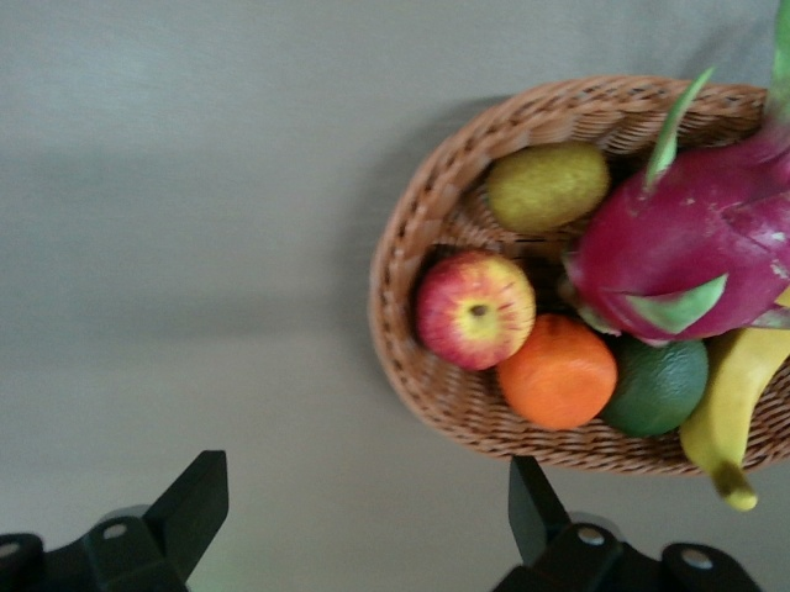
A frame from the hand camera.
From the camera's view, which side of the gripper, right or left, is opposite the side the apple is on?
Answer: left
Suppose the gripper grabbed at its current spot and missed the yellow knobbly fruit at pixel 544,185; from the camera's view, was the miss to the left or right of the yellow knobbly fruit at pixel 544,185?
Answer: left
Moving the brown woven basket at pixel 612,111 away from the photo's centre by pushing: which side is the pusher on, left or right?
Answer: left
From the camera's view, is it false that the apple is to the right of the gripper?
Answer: no
